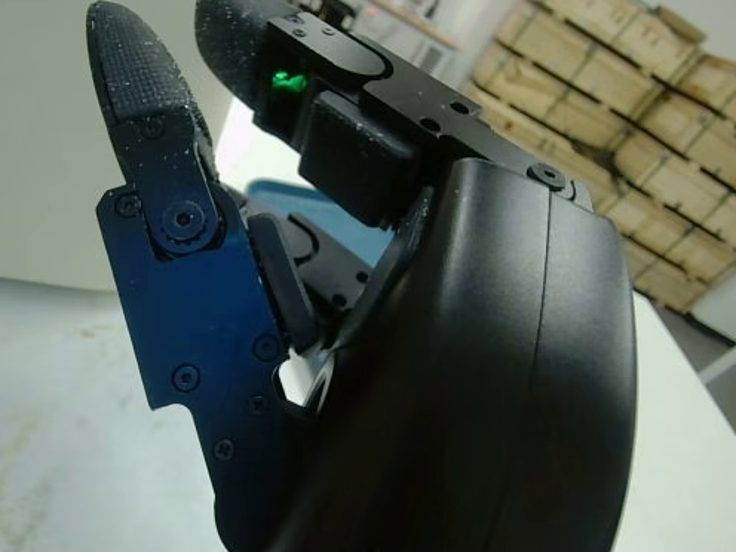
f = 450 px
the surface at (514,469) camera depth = 5.4 cm
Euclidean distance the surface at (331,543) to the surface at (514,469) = 2.4 cm
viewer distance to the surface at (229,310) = 7.2 cm
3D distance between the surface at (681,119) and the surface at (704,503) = 298.5 cm
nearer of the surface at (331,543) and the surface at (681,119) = The surface at (331,543)
